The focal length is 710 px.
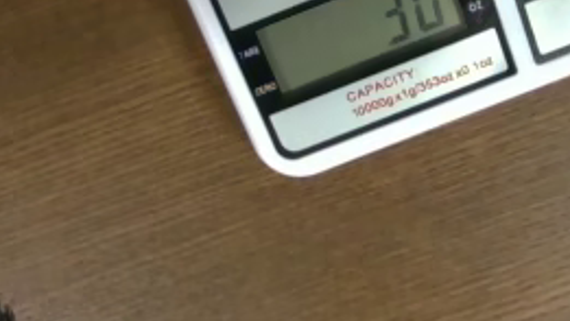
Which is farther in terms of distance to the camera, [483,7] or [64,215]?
[64,215]

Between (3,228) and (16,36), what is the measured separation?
0.189 feet

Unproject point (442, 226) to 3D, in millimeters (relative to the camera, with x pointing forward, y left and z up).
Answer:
(212, -48, -20)

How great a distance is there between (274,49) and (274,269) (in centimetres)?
7.1

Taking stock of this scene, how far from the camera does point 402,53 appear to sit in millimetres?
184

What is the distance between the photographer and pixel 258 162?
0.212 m

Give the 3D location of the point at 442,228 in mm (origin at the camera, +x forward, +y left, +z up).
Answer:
(212, -48, -20)

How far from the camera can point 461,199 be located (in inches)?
8.26

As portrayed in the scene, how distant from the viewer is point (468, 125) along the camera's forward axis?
0.205 meters

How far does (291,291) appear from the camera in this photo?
22.1cm

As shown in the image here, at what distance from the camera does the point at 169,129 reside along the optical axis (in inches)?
8.36

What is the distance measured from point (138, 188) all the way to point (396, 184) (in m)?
0.076

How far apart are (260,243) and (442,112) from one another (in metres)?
0.068

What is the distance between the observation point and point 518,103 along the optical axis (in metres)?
0.202

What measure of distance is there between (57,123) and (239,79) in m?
0.061

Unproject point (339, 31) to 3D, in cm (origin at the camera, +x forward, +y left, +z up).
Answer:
(18.3, -1.5, 3.4)

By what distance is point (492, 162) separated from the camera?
0.207m

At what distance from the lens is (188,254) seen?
22.1cm

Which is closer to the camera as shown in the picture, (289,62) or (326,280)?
(289,62)

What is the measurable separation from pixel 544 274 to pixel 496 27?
81mm

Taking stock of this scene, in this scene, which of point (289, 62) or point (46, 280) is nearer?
point (289, 62)
